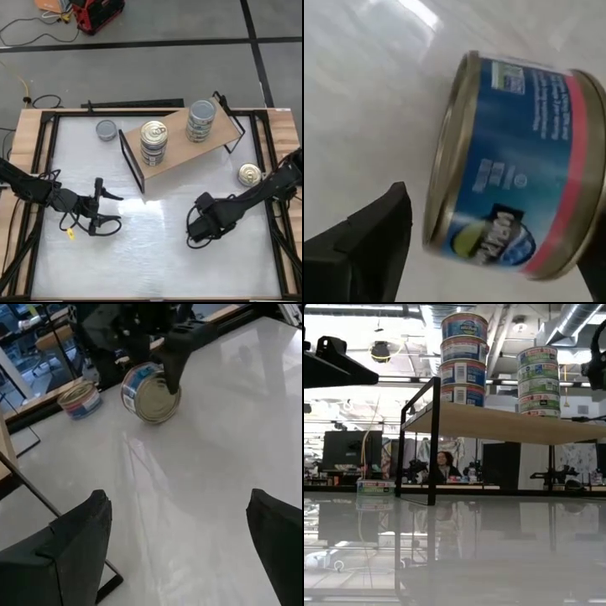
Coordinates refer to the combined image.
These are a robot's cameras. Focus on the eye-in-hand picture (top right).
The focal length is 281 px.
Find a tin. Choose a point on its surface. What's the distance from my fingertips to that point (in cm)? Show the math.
Where the fingertips would meet: pixel (486, 195), depth ≈ 10.9 cm
Tin: pixel (521, 164), depth ≈ 7.4 cm
Ahead = object depth - fingertip depth = 7.4 - 10.9 = -3.5 cm
Right of the fingertips ≈ 0.6 cm
Down from the fingertips ≈ -1.4 cm
Straight-line distance = sqrt(ahead^2 + right^2 + down^2) = sqrt((-3.5)^2 + 0.6^2 + (-1.4)^2) = 3.8 cm
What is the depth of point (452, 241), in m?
0.08
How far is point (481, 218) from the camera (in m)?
0.08
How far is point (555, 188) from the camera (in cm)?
7.5
